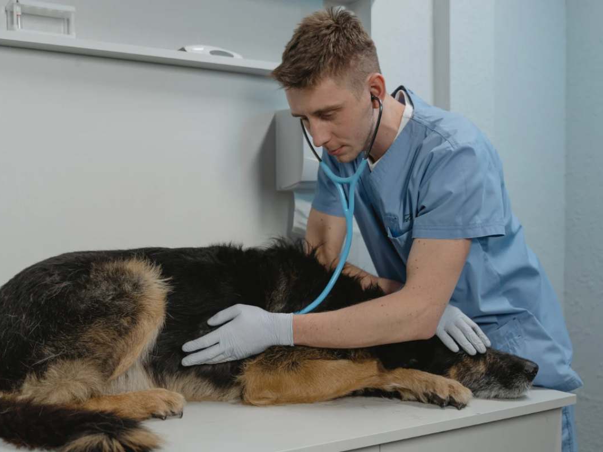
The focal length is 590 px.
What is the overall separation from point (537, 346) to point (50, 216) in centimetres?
138

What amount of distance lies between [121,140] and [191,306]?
68 cm

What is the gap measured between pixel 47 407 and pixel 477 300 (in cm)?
103

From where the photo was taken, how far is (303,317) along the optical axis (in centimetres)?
136

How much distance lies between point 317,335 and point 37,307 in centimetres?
60

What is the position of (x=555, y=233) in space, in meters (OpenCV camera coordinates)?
(1.10, 0.03, 2.60)

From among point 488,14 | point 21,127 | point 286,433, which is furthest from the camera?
point 488,14

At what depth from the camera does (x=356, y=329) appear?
1.34m

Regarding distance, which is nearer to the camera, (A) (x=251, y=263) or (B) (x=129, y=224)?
(A) (x=251, y=263)

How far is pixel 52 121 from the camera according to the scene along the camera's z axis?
1.70 meters

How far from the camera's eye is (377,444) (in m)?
1.11

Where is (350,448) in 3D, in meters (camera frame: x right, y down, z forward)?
(0.09, 0.40, 1.07)

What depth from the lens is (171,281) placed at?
1392mm

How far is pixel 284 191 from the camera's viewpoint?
209 cm

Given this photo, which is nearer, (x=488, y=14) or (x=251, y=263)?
(x=251, y=263)

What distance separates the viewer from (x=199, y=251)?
150 centimetres

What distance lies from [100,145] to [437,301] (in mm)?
1086

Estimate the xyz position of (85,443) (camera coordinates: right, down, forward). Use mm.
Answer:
(-349, 350, 949)

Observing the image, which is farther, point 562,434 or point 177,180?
point 177,180

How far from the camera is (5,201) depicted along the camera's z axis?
5.38ft

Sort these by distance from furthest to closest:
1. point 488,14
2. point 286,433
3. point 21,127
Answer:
point 488,14, point 21,127, point 286,433

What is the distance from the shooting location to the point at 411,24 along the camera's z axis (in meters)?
2.22

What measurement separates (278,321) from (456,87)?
1329mm
